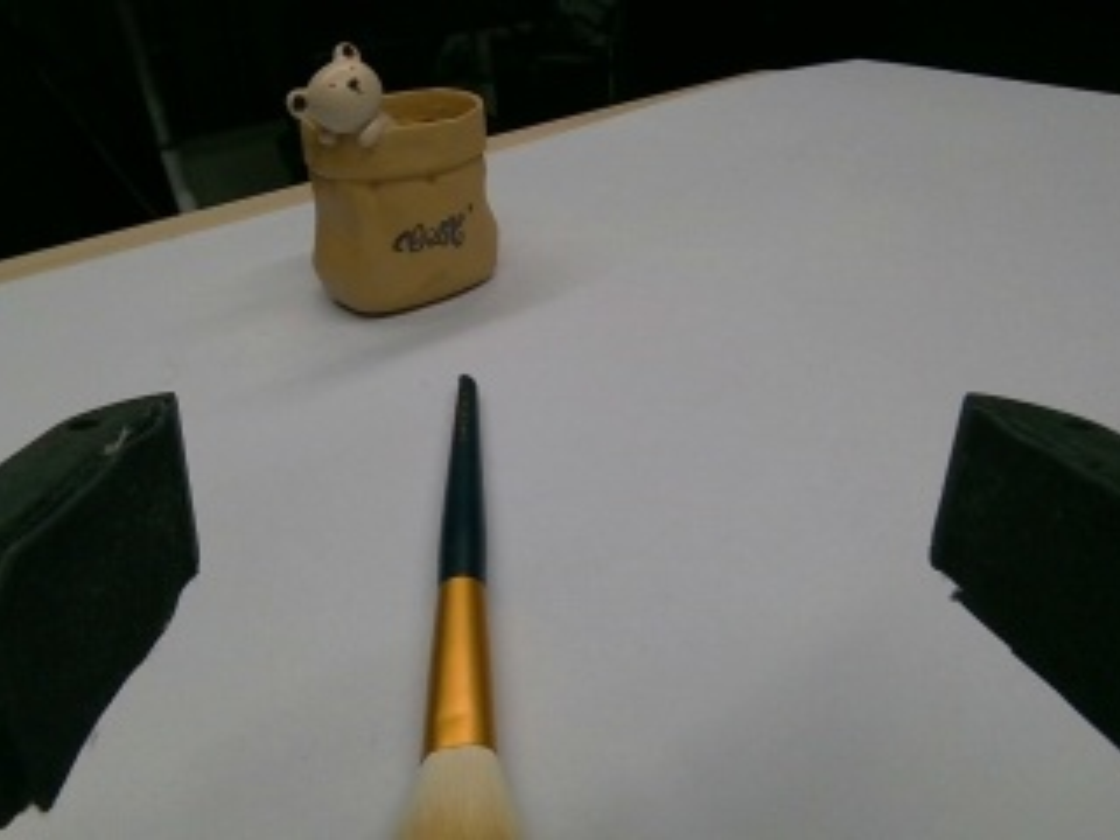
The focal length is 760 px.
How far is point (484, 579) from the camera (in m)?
0.20
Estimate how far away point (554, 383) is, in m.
0.28
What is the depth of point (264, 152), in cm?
162.6
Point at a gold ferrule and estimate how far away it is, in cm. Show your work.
Pixel: (463, 715)
Endpoints: (432, 666), (488, 666)
Span in the image = 488 - 432 = 56 px
Real span ≈ 1.3 cm
Distance = focal length · real span / span in the image = 760 · 1.3 / 56 = 17.6 cm
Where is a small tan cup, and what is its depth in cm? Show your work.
Pixel: (404, 218)
Endpoints: (317, 210), (484, 193)
Span in the image = √((484 - 317)² + (210 - 193)²) = 168 px
Real span ≈ 7.1 cm
Distance = focal length · real span / span in the image = 760 · 7.1 / 168 = 32.1 cm
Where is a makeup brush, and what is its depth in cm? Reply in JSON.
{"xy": [463, 799], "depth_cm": 14.4}
